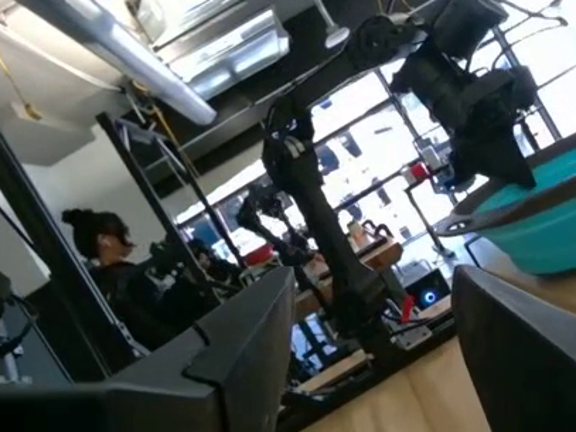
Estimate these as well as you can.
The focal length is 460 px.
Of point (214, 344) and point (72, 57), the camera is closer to point (214, 344).
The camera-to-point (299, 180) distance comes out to 2.3 ft.
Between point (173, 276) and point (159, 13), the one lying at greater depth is point (159, 13).
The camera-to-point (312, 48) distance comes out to 14.7 ft.
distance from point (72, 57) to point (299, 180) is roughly 11.3 ft
